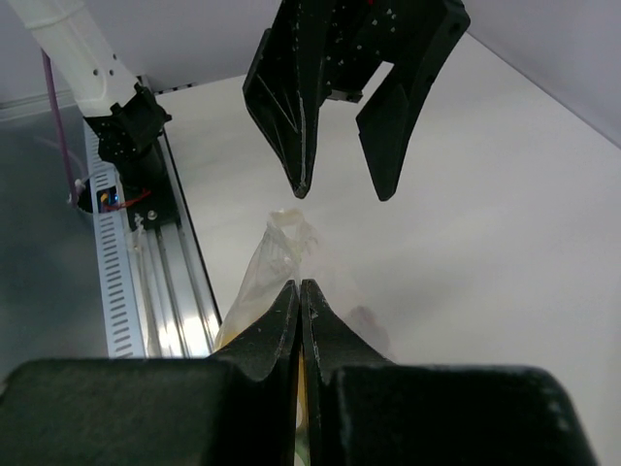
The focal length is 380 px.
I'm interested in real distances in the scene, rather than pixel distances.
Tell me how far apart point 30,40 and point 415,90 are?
72.6 centimetres

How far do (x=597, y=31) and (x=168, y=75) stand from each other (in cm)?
79.5

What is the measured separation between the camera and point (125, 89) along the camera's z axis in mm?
465

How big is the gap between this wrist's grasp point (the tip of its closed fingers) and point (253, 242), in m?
0.390

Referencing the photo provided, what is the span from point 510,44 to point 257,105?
0.787m

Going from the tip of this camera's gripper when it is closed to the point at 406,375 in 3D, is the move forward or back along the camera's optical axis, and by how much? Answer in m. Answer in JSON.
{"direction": "back", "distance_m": 0.115}

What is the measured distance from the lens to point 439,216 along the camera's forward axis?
1.824 feet

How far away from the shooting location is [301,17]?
0.191 metres

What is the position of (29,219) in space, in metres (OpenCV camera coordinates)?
(-0.416, -0.024, 0.556)

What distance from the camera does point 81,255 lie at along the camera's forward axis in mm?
519

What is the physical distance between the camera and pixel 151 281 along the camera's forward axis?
49.5cm

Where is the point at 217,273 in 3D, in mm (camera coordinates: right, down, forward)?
(-122, 49, 503)

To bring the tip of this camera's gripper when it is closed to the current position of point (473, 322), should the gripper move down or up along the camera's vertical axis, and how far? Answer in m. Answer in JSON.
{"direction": "down", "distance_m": 0.085}

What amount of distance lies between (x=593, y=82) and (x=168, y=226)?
76.1cm

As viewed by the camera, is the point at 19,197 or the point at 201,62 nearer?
the point at 19,197

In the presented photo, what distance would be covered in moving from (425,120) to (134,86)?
47.8cm

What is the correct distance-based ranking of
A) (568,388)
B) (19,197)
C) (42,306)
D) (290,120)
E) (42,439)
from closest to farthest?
(42,439) < (290,120) < (568,388) < (42,306) < (19,197)

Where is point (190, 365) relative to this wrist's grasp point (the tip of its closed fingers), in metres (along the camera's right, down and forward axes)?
(-0.007, -0.008, -0.115)

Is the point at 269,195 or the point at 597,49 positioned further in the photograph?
the point at 597,49

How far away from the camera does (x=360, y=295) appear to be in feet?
1.574

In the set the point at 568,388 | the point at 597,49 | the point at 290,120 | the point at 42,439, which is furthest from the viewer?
the point at 597,49

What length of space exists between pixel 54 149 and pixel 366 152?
613 millimetres

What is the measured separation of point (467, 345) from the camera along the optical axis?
1.452 feet

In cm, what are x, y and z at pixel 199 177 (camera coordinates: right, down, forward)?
(-17.7, -9.4, 60.7)

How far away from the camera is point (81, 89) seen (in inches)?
17.22

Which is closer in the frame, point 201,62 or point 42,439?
point 42,439

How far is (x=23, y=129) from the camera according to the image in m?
0.678
